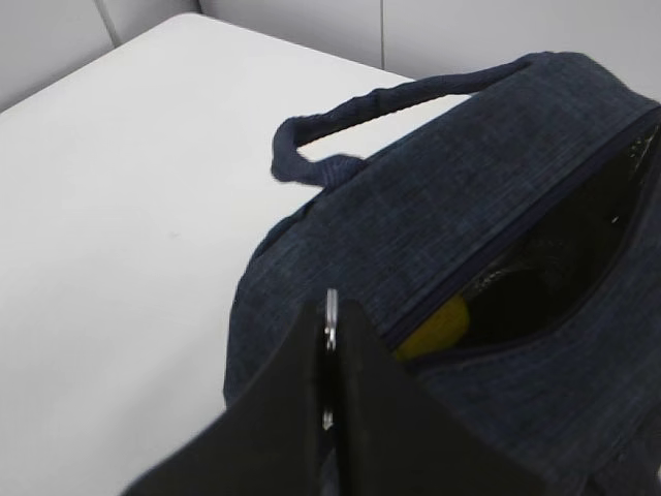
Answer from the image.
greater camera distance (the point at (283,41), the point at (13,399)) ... the point at (283,41)
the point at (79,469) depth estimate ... 328 millimetres
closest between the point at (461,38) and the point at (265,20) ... the point at (461,38)
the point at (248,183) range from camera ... 489 millimetres
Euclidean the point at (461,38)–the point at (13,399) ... 514 millimetres
